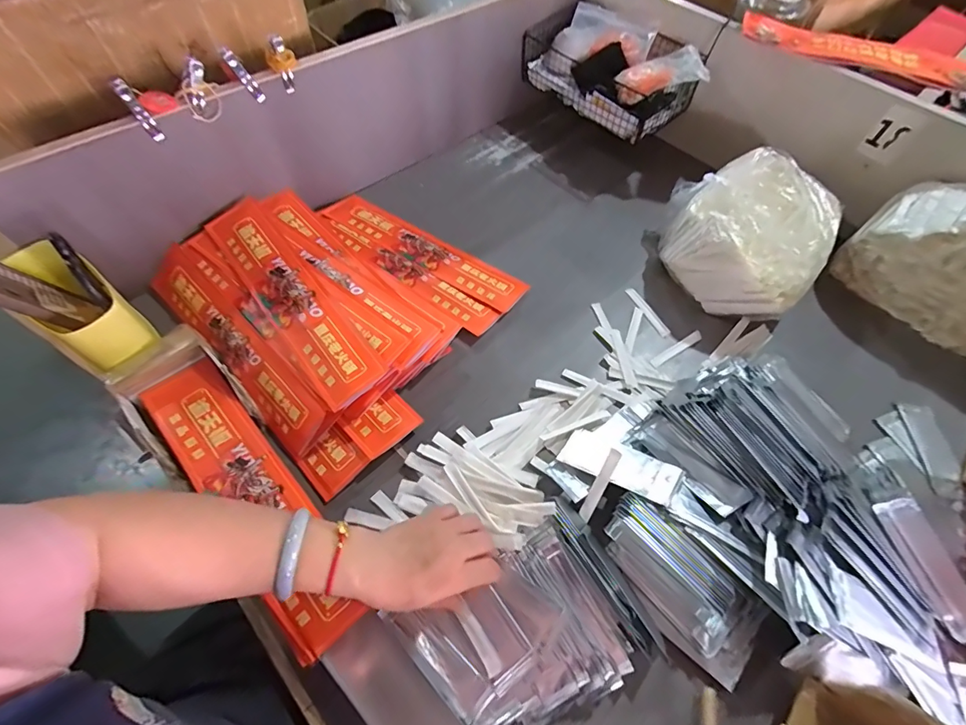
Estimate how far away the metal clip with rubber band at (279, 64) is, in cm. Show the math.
Endpoints: (269, 35), (292, 93)
Real size ≈ 7.7 cm
Apparent size = √((292 - 269)² + (93 - 35)²) = 62 px
Focal length ≈ 440 px
Distance = focal length × real size / apparent size = 440 × 7.7 / 62 = 54.6 cm
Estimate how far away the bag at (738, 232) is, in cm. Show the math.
Endpoints: (687, 293), (807, 173)
Real size ≈ 24.9 cm
Apparent size = √((807 - 687)² + (293 - 173)²) = 170 px
Distance = focal length × real size / apparent size = 440 × 24.9 / 170 = 64.4 cm
